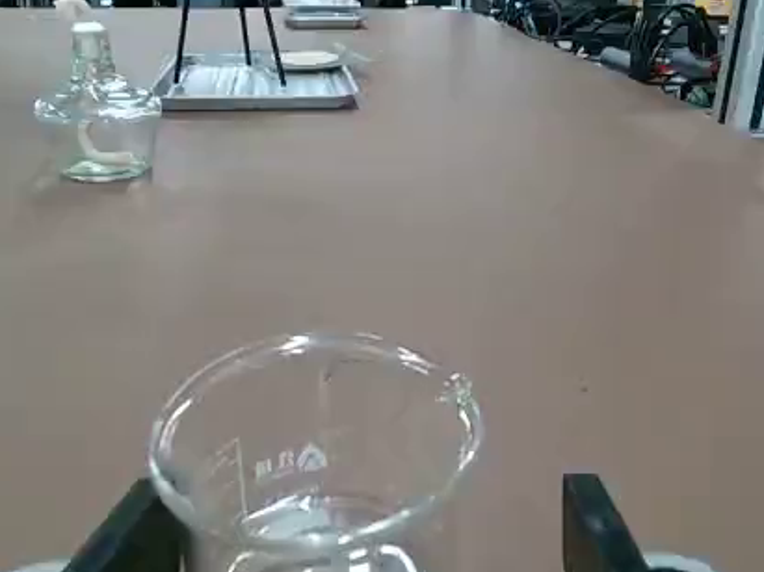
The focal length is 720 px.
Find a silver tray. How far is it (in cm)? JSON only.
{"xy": [220, 80], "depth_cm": 76.7}
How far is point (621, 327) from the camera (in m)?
0.312
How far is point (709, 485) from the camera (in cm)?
22.1
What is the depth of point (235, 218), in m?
0.420
